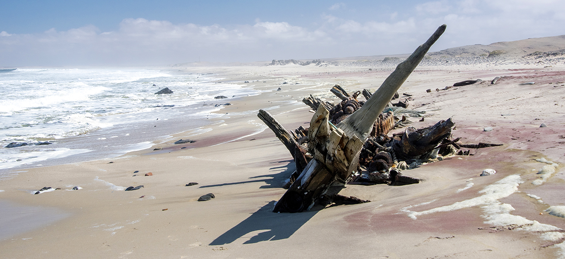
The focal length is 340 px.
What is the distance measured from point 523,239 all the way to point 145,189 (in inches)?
201

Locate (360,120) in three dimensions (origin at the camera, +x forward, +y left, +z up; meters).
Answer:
(3.35, -0.76, 0.09)

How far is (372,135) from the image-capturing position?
6.20 metres

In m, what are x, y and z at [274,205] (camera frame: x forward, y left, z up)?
(3.99, 0.10, -0.88)

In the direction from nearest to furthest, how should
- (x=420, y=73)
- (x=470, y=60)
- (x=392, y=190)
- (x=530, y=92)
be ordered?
(x=392, y=190), (x=530, y=92), (x=420, y=73), (x=470, y=60)

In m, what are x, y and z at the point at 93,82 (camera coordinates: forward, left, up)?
(44.66, 24.49, 6.13)

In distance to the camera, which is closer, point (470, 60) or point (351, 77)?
point (351, 77)

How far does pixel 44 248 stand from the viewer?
345 centimetres

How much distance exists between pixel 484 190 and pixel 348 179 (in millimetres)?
1311

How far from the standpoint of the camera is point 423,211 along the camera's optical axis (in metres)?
3.04

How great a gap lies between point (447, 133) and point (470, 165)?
0.53 meters

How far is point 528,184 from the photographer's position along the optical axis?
3246 mm

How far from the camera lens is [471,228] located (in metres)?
2.53

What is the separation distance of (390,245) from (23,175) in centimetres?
760

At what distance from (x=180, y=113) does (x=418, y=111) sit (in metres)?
11.0

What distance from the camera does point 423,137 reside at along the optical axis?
198 inches

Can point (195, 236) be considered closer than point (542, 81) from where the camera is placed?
Yes

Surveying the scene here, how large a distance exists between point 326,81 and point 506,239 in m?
28.9

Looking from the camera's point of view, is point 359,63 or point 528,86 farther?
point 359,63

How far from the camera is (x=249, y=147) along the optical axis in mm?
8320

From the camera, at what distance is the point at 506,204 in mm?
2803

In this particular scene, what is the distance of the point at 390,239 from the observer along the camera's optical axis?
8.49 ft

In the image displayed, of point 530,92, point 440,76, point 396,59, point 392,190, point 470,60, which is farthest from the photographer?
point 396,59
